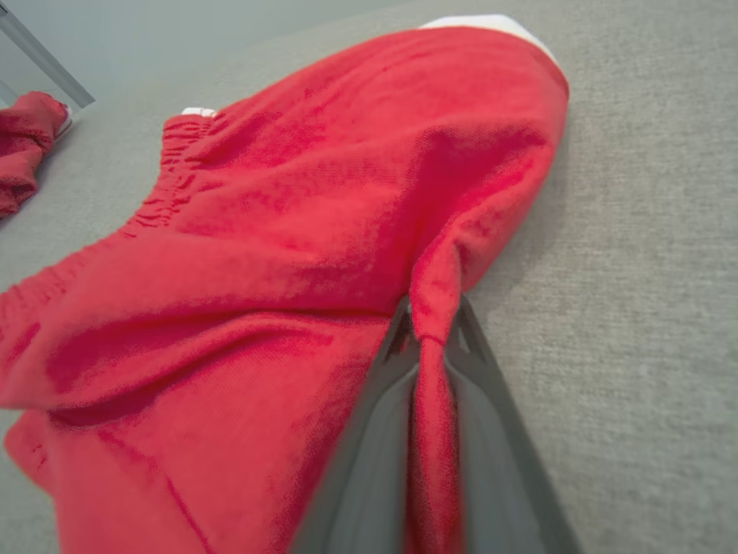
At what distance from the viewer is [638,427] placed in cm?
7.6

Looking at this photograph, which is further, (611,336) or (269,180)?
(269,180)

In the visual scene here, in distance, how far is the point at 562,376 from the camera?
8.7 cm

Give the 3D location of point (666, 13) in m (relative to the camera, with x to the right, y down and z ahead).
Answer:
(0.124, -0.111, 0.146)

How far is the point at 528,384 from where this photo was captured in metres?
0.090

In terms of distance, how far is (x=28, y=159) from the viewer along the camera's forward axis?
13.08 inches

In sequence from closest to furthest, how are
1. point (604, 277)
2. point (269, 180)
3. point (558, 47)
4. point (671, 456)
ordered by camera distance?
1. point (671, 456)
2. point (604, 277)
3. point (269, 180)
4. point (558, 47)

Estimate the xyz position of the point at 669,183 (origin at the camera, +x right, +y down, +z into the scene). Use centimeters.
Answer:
(8.5, -2.6, 10.1)

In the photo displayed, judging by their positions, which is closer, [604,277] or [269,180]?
[604,277]

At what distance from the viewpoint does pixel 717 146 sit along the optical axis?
0.101 m

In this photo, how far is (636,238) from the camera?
9.7cm

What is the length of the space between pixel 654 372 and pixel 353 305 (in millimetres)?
72

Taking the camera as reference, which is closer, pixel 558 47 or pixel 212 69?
pixel 558 47

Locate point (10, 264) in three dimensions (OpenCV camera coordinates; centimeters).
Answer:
(-21.5, -0.8, 25.9)

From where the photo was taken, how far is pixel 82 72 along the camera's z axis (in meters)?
0.935

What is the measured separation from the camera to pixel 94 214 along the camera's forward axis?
0.245 m

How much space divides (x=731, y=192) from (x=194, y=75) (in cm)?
39.2

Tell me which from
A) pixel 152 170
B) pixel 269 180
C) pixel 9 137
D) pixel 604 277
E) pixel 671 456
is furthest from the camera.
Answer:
pixel 9 137

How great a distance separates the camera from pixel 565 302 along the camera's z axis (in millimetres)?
96

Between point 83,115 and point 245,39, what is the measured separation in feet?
1.296

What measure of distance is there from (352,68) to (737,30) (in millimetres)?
143

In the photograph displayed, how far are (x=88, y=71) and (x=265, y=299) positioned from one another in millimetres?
1107

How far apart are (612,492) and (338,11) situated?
2.346 ft
